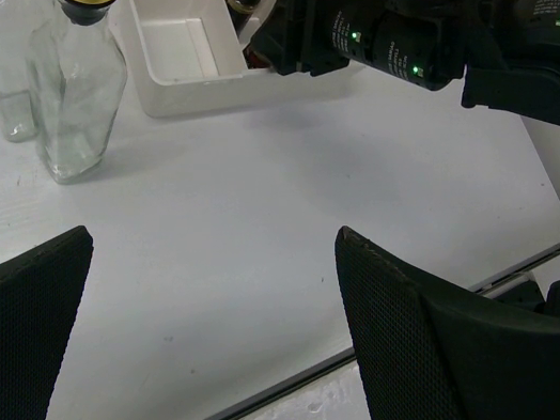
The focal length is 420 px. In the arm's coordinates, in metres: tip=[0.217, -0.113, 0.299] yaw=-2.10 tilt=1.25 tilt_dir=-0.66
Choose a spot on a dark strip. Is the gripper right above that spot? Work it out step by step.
Dark strip: pixel (313, 378)
Spot straight below the gripper: (109, 294)
Offset right in the picture ≈ 0.226 m
Offset up in the picture ≈ -0.081 m
Picture right, in the arm's axes = (cos(yaw), sin(yaw)) = (cos(-2.10), sin(-2.10)) = (-0.505, -0.863)
Picture up, in the arm's axes = (-sin(yaw), cos(yaw)) = (0.863, -0.505)
Move = offset right * picture right + offset up * picture up = 0.226 * (-0.505, -0.863) + (-0.081) * (0.863, -0.505) = (-0.184, -0.154) m
New position = tip + move = (0.217, -0.113) + (-0.184, -0.154) = (0.033, -0.267) m
Length of the move = sqrt((-0.184)^2 + (-0.154)^2) = 0.240 m
Lined up (within 0.02 m)? 0.240 >= 0.02, so no
